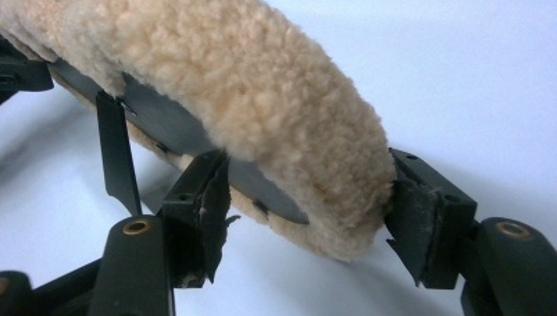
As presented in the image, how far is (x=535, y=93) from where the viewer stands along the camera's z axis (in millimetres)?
154

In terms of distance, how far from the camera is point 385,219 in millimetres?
92

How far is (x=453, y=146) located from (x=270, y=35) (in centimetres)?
12.6

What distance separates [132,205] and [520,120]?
21.5 centimetres

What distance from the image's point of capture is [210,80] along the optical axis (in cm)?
6.7

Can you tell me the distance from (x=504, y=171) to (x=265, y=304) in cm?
12.5

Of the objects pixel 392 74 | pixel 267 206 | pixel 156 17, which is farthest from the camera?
pixel 392 74

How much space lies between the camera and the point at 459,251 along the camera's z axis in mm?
71

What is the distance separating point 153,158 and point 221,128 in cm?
18.4

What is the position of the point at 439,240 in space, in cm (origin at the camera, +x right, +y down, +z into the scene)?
(3.8, 1.9, 7.1)

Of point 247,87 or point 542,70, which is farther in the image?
point 542,70

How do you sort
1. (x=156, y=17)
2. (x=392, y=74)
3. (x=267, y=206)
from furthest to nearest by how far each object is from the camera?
1. (x=392, y=74)
2. (x=267, y=206)
3. (x=156, y=17)

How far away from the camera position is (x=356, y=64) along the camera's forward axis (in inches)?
8.38

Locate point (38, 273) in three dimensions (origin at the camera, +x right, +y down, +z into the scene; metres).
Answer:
(-0.167, 0.080, 0.206)

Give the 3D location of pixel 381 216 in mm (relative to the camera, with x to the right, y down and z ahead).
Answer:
(30, 17, 89)

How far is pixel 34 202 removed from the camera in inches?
10.09

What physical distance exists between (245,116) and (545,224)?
0.13 meters

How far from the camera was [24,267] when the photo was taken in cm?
21.4

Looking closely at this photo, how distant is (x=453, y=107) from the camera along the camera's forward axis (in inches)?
6.53

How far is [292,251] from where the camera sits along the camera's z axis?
0.497ft

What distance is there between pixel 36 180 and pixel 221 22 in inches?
11.93

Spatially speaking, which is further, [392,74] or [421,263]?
[392,74]

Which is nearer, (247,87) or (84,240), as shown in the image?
(247,87)
